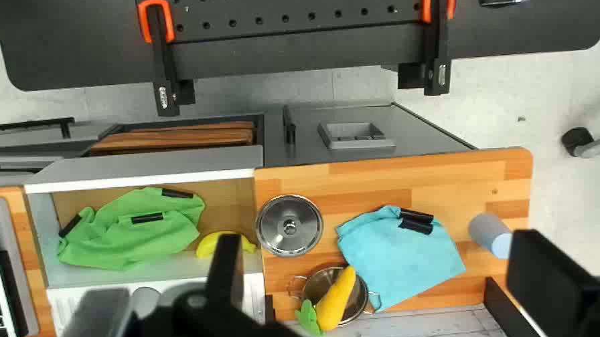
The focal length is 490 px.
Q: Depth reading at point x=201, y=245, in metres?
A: about 0.824 m
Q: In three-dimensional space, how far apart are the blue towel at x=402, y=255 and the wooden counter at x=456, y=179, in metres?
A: about 0.137 m
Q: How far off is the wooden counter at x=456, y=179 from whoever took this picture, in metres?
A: about 0.722 m
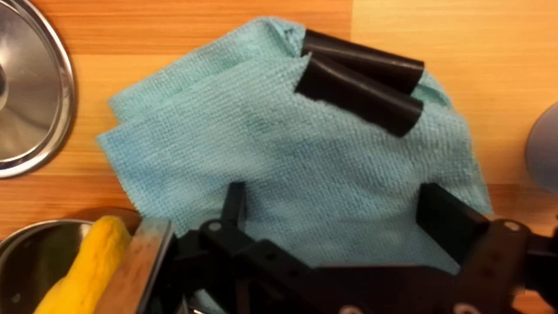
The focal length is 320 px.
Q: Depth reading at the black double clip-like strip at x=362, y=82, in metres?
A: about 0.141 m
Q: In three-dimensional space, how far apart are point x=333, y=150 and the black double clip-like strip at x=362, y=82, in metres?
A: about 0.033 m
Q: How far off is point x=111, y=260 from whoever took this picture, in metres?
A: about 0.137 m
